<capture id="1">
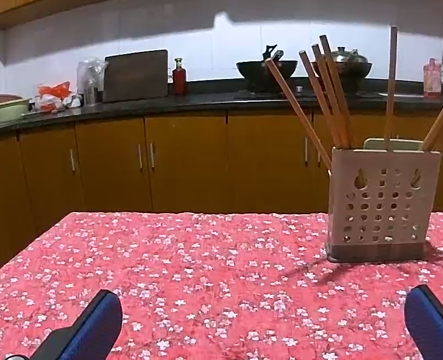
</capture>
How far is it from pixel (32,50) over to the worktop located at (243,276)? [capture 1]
2.43 m.
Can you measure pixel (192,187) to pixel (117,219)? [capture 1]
1.03 m.
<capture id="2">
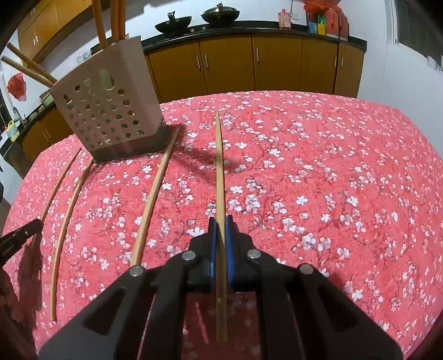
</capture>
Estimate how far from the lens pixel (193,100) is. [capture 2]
0.29 m.
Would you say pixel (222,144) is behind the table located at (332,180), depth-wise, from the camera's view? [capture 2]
Yep.
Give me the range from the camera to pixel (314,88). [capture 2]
1.19 m.
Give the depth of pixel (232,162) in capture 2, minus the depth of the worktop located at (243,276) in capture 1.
-0.21 m.
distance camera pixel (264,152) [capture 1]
1.52 m.
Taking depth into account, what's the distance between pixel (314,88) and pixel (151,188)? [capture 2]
1.61 m.
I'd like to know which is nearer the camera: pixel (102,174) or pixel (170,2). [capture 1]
Pixel (102,174).
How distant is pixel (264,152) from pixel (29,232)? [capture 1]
1.36 m.
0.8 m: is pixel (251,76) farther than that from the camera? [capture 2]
Yep.
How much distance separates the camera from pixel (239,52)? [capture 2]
0.97 m.
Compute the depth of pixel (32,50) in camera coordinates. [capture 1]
2.06 m.
